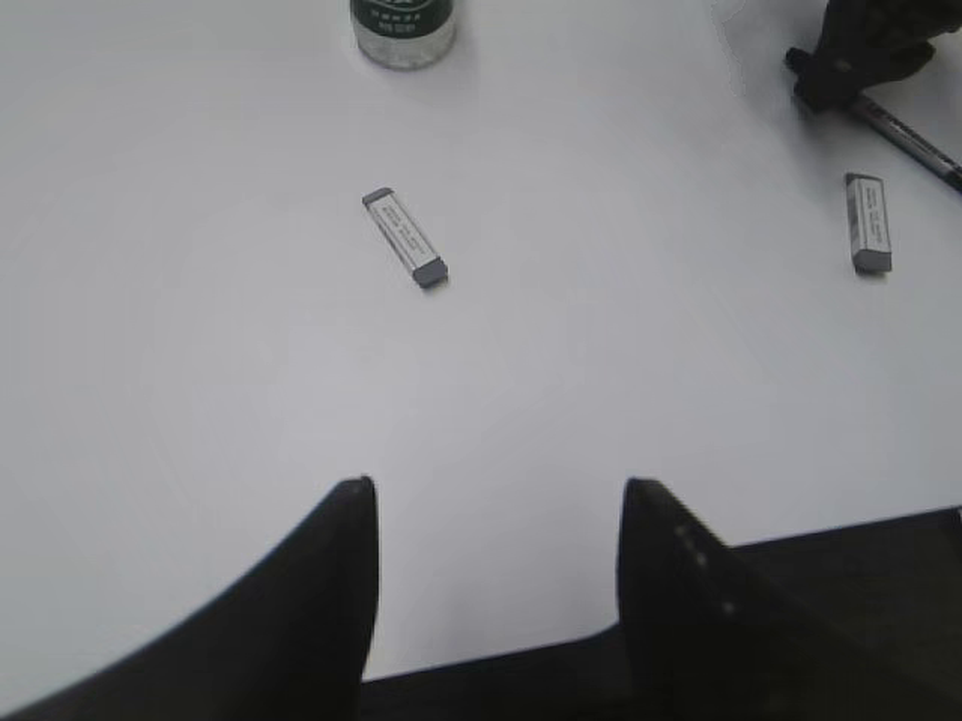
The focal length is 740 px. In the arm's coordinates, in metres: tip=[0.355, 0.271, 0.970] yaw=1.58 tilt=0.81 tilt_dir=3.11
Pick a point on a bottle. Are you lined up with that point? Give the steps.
Bottle: pixel (402, 33)
Where the gripper would land, going straight down: (464, 619)
Gap right in the image ≈ -0.040 m
Gap up in the image ≈ 0.293 m
Image right, in the arm's axes = (cos(yaw), sin(yaw)) = (cos(1.58), sin(1.58)) = (-0.009, 1.000)
Image up, in the arm's axes = (-sin(yaw), cos(yaw)) = (-1.000, -0.009)
Move = gap right × image right + gap up × image up = -0.040 × (-0.009, 1.000) + 0.293 × (-1.000, -0.009) = (-0.293, -0.043) m
Target = tip + move = (0.355, 0.271) + (-0.293, -0.043) = (0.062, 0.228) m
Distance to move = √((-0.293)² + (-0.043)²) = 0.296 m
Lined up (within 0.02 m)? 0.296 ≥ 0.02, so no
